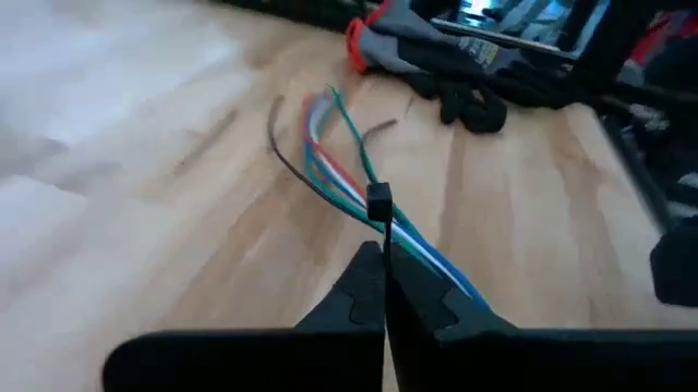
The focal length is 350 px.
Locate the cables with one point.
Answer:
[340, 175]

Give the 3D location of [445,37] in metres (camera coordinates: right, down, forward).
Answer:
(0.096, -0.166, 0.359)

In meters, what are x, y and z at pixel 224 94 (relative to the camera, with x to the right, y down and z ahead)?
(-0.108, -0.089, 0.298)

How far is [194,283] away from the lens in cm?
15.7

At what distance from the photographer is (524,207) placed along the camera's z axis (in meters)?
0.225

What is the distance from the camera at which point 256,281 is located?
0.534 ft

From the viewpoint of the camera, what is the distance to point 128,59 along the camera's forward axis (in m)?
0.328

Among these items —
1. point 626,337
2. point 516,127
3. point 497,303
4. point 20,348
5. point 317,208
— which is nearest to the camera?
point 626,337

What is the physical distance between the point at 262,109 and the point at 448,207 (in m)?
0.169

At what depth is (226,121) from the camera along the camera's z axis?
0.873 ft

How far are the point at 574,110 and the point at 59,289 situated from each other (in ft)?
1.443

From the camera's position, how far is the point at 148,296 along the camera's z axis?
15.0 centimetres

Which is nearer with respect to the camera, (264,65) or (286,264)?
(286,264)

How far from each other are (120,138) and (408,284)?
0.771 feet

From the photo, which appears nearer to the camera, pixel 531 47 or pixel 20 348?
pixel 20 348

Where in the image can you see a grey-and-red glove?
(436, 54)

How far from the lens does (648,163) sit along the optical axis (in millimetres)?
224

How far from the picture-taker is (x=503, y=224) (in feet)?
0.689

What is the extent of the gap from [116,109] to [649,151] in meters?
0.370
